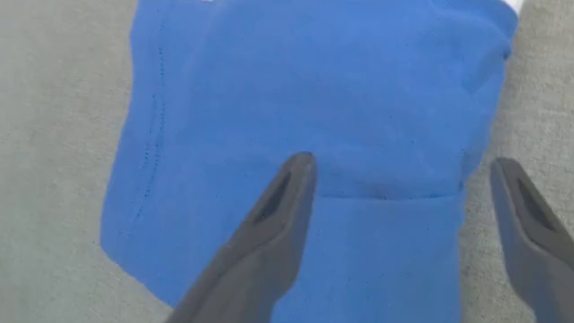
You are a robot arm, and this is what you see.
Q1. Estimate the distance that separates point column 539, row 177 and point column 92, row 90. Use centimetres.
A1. around 29.3 centimetres

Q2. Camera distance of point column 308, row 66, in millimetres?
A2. around 151 millimetres

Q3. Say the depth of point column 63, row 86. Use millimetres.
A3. around 359 millimetres

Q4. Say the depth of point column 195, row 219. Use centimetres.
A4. around 18.4 centimetres

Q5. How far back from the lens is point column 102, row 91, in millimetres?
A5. around 325 millimetres

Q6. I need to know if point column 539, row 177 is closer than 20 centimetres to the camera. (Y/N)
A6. Y

